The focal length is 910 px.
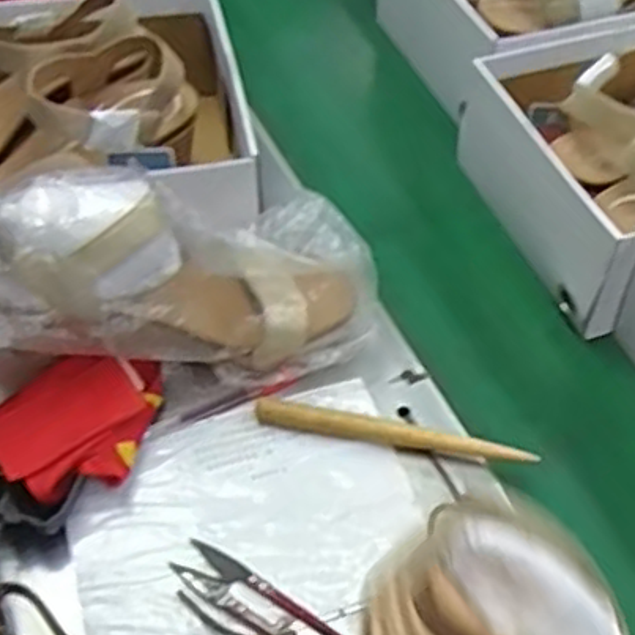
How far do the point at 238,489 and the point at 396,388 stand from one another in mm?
128

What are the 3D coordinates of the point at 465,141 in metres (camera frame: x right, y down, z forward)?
(0.122, -0.145, 0.741)

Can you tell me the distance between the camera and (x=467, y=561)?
0.302 m

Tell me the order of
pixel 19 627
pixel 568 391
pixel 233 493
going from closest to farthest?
pixel 19 627 < pixel 233 493 < pixel 568 391

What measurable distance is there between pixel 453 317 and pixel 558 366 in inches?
3.23

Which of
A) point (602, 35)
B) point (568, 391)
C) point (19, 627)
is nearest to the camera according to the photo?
point (19, 627)

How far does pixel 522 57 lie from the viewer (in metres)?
0.711

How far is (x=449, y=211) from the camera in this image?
30.45 inches

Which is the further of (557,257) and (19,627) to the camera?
(557,257)

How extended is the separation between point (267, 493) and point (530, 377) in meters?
0.203

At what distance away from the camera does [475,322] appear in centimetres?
65.6

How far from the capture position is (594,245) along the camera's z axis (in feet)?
1.982

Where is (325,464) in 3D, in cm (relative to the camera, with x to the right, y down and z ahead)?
(0.5, 9.2, 57.3)

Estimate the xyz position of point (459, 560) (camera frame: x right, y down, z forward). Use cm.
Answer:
(4.7, 8.1, 30.2)

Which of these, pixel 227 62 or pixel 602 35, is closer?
pixel 227 62

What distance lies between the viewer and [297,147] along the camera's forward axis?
2.594 feet

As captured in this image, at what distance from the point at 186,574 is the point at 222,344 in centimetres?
14.4

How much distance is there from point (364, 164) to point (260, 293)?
0.262m

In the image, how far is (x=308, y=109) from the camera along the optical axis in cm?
85.9

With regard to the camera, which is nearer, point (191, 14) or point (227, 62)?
point (227, 62)

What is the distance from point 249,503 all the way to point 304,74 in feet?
1.632

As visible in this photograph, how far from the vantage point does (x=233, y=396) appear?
60.2 cm

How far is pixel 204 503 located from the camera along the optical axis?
55.9 centimetres
